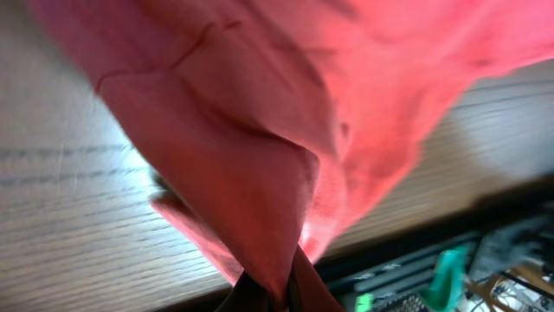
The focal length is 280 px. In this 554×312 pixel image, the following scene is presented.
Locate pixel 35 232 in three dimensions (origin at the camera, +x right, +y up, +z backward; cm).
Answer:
(-12.3, -3.8, -14.1)

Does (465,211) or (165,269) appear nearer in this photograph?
(165,269)

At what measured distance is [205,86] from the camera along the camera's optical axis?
0.13 m

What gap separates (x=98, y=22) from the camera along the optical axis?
0.11 meters

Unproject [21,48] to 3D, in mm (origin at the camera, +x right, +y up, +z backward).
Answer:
(-98, 41, -106)

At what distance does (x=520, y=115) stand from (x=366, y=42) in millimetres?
173

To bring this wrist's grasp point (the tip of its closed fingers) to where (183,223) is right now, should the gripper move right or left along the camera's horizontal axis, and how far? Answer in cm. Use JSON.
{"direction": "left", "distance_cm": 5.2}

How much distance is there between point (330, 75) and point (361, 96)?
26mm

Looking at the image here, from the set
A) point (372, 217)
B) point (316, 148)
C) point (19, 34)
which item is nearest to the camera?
point (19, 34)

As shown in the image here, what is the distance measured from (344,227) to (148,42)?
0.577ft

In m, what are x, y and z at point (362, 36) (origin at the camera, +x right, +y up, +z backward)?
(0.044, 0.064, -0.149)

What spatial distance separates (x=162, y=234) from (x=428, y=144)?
0.19 metres

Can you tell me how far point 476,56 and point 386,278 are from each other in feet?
0.60

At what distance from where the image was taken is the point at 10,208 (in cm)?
13.2

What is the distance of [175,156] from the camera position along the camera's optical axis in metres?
0.14

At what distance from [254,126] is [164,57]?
0.173 ft

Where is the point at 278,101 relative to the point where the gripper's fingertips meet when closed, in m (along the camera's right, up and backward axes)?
(0.001, 0.062, -0.051)

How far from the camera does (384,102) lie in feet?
0.58

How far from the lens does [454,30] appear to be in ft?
0.54

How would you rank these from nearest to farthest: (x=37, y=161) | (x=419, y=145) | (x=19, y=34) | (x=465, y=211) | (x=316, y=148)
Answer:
(x=19, y=34)
(x=37, y=161)
(x=316, y=148)
(x=419, y=145)
(x=465, y=211)

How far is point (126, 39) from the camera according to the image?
0.12 metres

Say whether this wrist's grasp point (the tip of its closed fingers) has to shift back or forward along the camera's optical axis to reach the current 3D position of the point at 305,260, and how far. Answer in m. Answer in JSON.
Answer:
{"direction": "back", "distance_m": 0.019}

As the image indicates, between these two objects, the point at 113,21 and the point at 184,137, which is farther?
the point at 184,137

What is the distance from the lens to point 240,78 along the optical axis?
13.6cm

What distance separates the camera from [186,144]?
5.31 inches

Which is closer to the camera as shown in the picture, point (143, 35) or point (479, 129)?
point (143, 35)

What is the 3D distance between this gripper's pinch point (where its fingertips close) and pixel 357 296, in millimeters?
170
